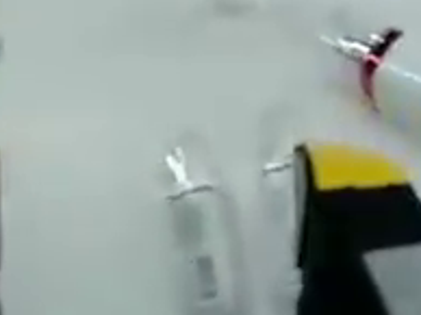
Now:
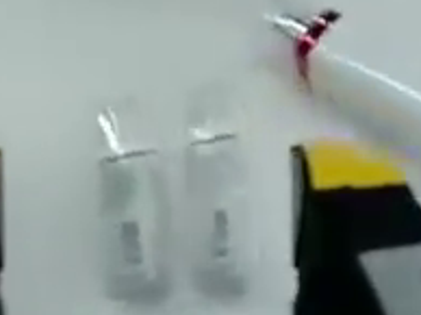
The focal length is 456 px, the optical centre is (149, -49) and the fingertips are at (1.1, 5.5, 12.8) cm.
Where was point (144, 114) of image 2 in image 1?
[209, 148]
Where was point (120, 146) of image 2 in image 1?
[188, 182]
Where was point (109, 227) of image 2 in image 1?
[184, 262]
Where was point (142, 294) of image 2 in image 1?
out of view
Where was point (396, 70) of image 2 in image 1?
out of view
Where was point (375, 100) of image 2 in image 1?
out of view
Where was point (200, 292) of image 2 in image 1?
out of view
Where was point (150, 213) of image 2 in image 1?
[224, 247]
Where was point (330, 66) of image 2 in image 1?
[396, 84]
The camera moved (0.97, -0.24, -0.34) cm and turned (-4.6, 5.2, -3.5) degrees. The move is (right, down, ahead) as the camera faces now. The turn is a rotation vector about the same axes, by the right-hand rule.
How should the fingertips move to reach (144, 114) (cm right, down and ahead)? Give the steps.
In image 1: (209, 148)
Lens distortion: too large to triangulate
Estimated depth: about 28.7 cm
Right of the camera: about -0.3 cm
Down from the camera: about 10.8 cm
From the fingertips = (right, down, depth) - fingertips = (-0.3, 10.8, 28.7) - (1.1, 5.5, 12.8) = (-1.4, 5.3, 15.9) cm
Between the fingers? no
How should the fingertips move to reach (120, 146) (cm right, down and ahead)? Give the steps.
In image 1: (188, 182)
Lens distortion: too large to triangulate
Estimated depth: about 24.9 cm
Right of the camera: about -1.7 cm
Down from the camera: about 11.5 cm
From the fingertips = (right, down, depth) - fingertips = (-1.7, 11.5, 24.9) - (1.1, 5.5, 12.8) = (-2.8, 6.0, 12.1) cm
Between the fingers? no
